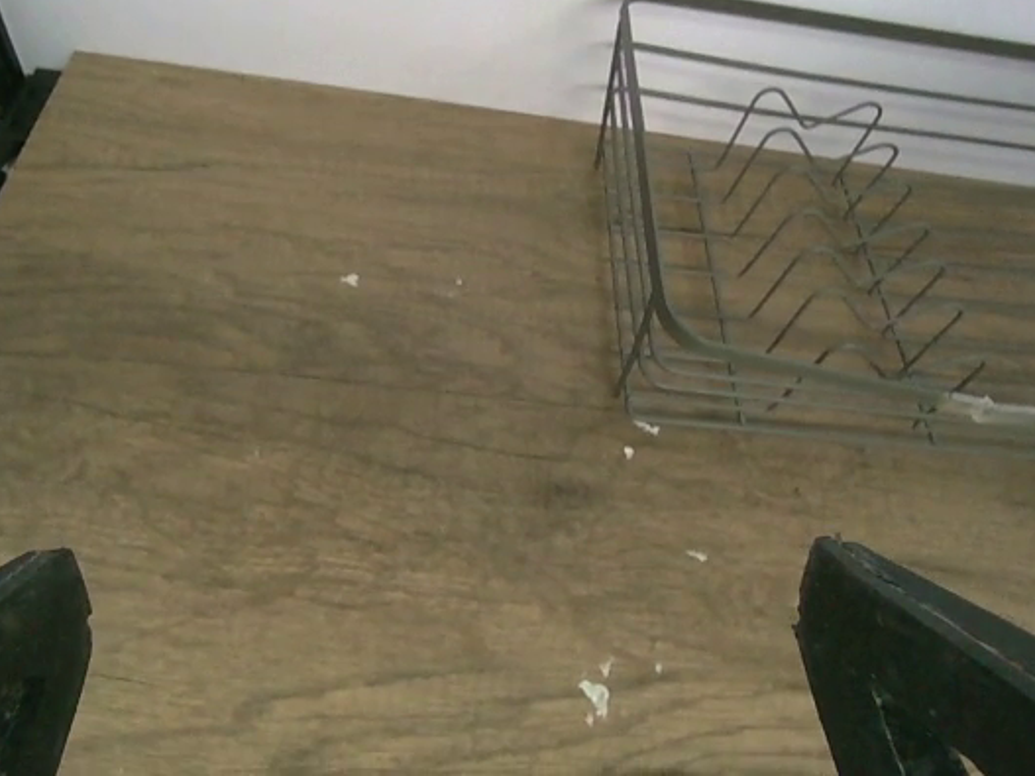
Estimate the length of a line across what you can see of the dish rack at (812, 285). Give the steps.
Physical size: about 25.4 cm
Edge pixels: (815, 434), (853, 18)
Apparent size = sqrt((853 - 815)^2 + (434 - 18)^2) = 418 px
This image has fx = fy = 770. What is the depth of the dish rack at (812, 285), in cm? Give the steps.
Distance from the camera = focal length * physical size / apparent size = 770 * 25.4 / 418 = 46.8 cm
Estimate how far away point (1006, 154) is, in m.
0.546
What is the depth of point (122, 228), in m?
0.447
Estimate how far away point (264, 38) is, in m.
0.508
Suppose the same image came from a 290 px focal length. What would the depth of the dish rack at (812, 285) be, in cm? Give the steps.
Distance from the camera = focal length * physical size / apparent size = 290 * 25.4 / 418 = 17.6 cm
